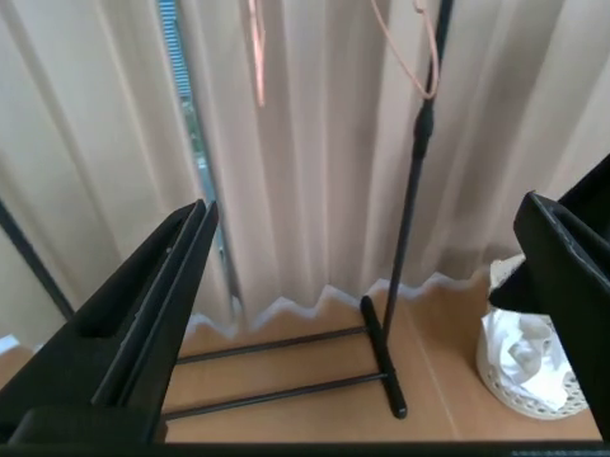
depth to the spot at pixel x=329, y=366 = 1288 mm.
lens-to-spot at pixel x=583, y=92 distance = 989 mm.
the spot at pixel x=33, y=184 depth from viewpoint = 942 mm.
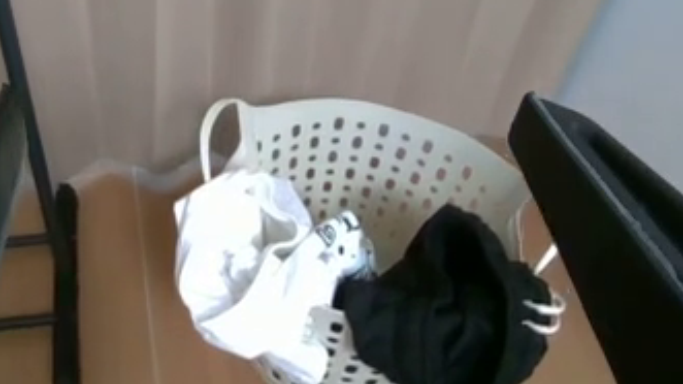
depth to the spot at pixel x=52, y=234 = 991 mm.
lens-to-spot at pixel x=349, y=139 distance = 1078 mm.
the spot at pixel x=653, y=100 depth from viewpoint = 1185 mm.
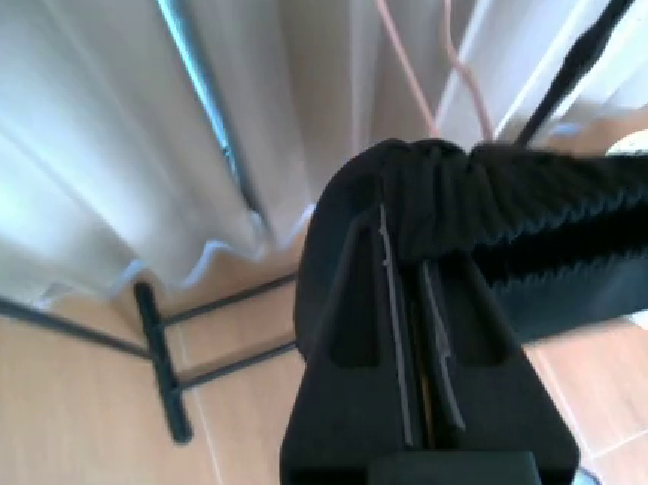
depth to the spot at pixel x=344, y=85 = 766 mm.
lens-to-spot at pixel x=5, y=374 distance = 1253 mm.
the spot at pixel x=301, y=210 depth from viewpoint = 1245 mm.
